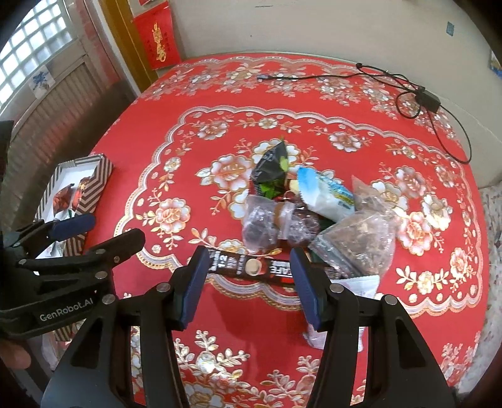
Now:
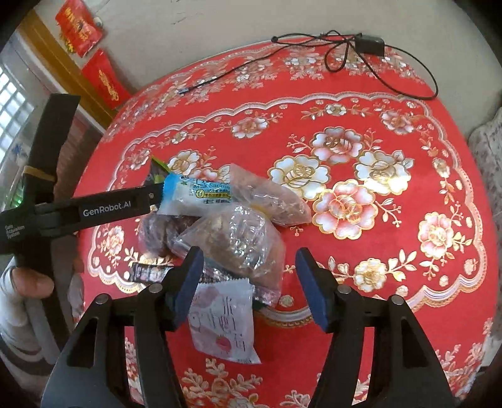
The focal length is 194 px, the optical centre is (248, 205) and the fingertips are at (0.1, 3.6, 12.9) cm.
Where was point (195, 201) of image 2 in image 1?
[333, 200]
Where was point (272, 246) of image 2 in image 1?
[392, 252]
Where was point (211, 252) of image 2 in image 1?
[351, 251]
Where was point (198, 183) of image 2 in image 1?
[332, 183]
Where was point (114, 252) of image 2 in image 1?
[171, 229]
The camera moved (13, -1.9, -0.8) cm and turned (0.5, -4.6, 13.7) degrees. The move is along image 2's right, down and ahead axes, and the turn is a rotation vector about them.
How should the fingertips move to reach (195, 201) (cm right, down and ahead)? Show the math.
In image 1: (333, 200)
Lens distortion: small
Without the rotation = (333, 200) rotated by (-0.5, 4.6, -13.7) degrees = (348, 179)
Disparity in x = 348 - 195 = 153 px
Pixels from centre = 348 - 248 = 100 px
Depth = (focal length × move right - pixels from centre × move ahead) / disparity = (194 × 13 - 100 × (-0.8)) / 153 = (2522 - (-80)) / 153 = 2602 / 153 = 17.0 cm
Right of the camera ≈ -4.8 cm
Down from the camera ≈ -0.4 cm
Offset = (right, down, depth) - fingertips = (-4.8, -0.4, 17.0) - (0.1, 3.6, 12.9) = (-4.9, -4.0, 4.1) cm
Would the fingertips close on that exact spot? no
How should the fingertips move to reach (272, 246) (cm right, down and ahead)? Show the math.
In image 1: (392, 252)
Lens distortion: too large to triangulate
Estimated depth ≈ 13.1 cm
Right of the camera = (x - centre x) × depth / focal length = (272 - 248) × 13.1 / 194 = 1.6 cm
Down from the camera = (y - centre y) × depth / focal length = (246 - 205) × 13.1 / 194 = 2.8 cm
Offset = (right, down, depth) - fingertips = (1.6, 2.8, 13.1) - (0.1, 3.6, 12.9) = (1.5, -0.8, 0.2) cm
Would the fingertips close on that exact spot? yes
